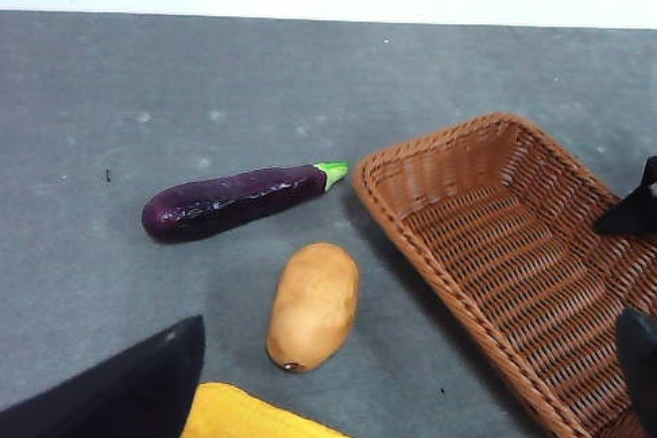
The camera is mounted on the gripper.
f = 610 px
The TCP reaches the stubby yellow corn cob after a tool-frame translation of 9 centimeters left, 16 centimeters down and 16 centimeters forward.
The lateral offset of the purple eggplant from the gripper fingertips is 16 centimeters left.
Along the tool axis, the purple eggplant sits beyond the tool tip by 32 centimeters.
